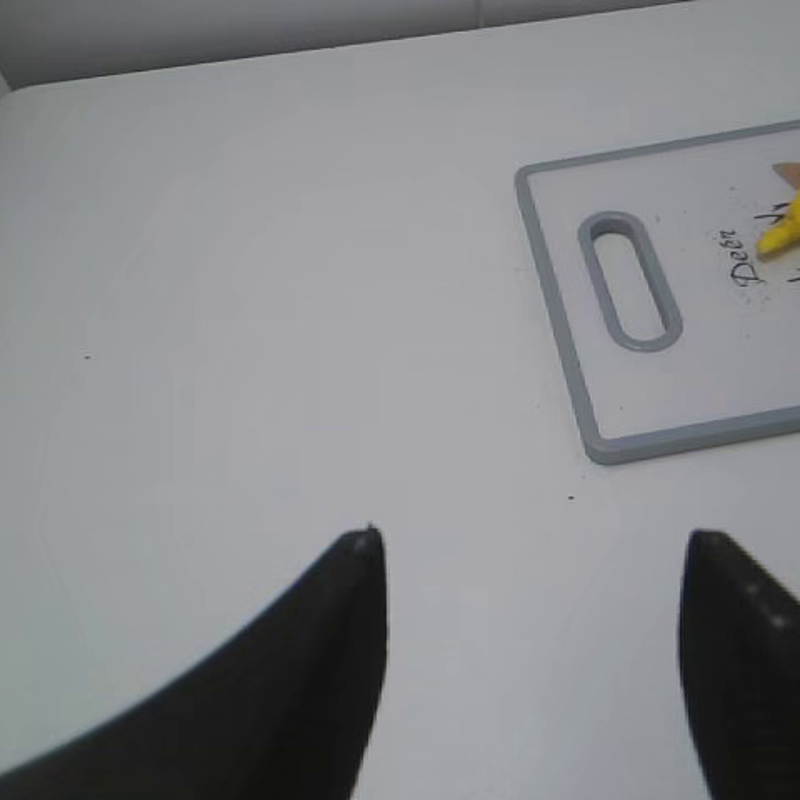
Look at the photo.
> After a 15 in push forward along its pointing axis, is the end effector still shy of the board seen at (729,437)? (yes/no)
No
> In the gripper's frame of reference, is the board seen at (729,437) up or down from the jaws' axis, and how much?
Move the gripper 3.6 in down.
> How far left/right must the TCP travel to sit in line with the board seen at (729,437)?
3.8 in right, more or less.
